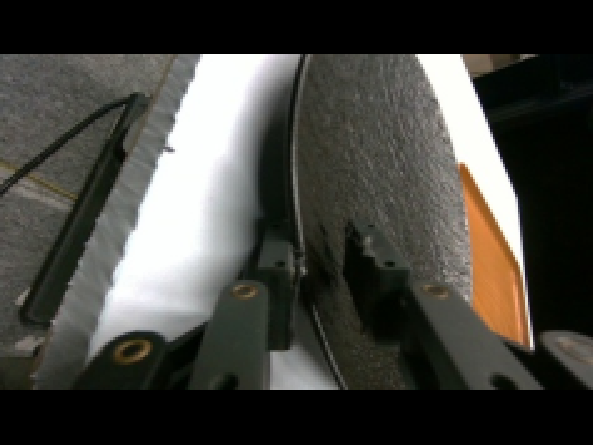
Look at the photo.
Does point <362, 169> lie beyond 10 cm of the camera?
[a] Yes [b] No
[a] Yes
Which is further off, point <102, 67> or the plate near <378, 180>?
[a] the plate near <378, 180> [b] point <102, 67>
[b] point <102, 67>
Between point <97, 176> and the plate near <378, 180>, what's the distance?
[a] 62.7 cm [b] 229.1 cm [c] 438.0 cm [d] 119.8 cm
[a] 62.7 cm
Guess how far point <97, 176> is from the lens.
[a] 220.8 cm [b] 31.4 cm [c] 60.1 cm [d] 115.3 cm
[c] 60.1 cm
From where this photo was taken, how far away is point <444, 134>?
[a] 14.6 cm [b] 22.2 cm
[b] 22.2 cm
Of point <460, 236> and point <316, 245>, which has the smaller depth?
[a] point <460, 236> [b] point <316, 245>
[b] point <316, 245>
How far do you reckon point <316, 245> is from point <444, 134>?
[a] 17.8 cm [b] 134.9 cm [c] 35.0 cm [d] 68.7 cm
[a] 17.8 cm
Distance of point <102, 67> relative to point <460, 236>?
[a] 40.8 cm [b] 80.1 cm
[b] 80.1 cm
